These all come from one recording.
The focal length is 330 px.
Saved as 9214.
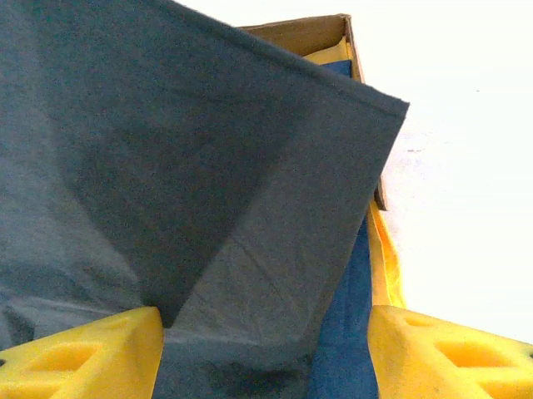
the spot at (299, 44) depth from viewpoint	10.8 centimetres
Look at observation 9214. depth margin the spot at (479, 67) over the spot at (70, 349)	7.1 centimetres
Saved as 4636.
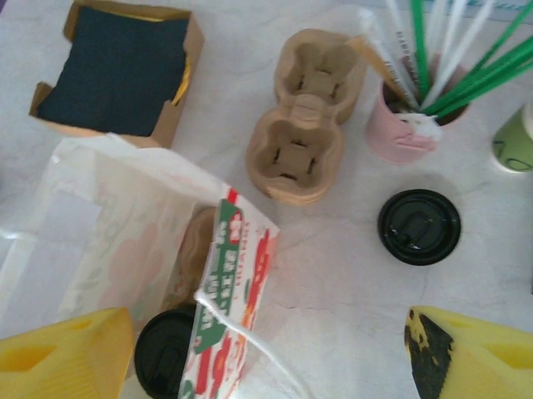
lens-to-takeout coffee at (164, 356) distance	31.0 centimetres
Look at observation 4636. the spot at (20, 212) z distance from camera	51.3 centimetres
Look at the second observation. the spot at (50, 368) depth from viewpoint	6.1 centimetres
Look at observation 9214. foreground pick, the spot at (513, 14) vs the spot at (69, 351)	the spot at (69, 351)
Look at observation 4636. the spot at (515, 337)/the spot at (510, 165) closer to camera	the spot at (515, 337)
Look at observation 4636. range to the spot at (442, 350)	7.5 centimetres
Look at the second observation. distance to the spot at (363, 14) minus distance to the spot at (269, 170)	-13.5 centimetres
